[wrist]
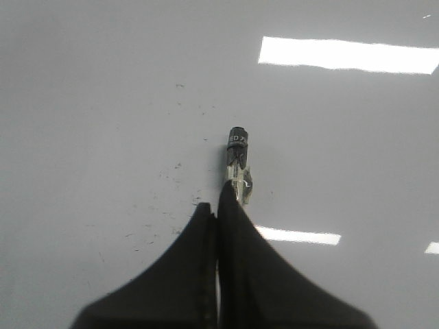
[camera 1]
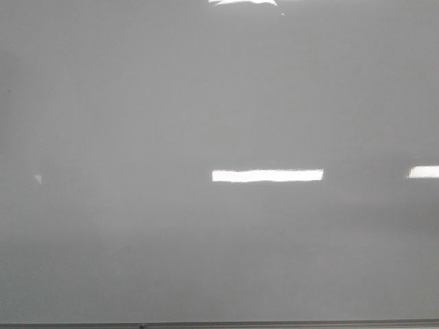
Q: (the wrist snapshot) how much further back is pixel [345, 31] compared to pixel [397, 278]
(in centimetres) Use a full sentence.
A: The difference in camera distance, pixel [345, 31] minus pixel [397, 278], is 7.0 cm.
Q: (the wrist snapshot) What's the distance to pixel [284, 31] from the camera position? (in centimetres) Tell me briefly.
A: In camera coordinates, pixel [284, 31] has a depth of 39.7 cm.
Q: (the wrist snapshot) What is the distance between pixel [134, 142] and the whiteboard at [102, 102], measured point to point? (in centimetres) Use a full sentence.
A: In the real scene, pixel [134, 142] and the whiteboard at [102, 102] are separated by 5.7 cm, point to point.
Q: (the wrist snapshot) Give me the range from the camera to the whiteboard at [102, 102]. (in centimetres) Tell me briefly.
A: The whiteboard at [102, 102] sits 36.8 cm from the camera.
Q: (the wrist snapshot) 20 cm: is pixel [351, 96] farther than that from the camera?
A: Yes.
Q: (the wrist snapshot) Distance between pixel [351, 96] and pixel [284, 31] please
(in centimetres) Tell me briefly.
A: From pixel [351, 96] to pixel [284, 31] it is 10.8 cm.
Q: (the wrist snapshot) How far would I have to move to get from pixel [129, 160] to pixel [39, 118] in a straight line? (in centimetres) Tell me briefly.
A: Straight-line distance, pixel [129, 160] to pixel [39, 118]: 10.7 cm.
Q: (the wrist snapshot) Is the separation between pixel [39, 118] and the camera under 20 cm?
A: No.
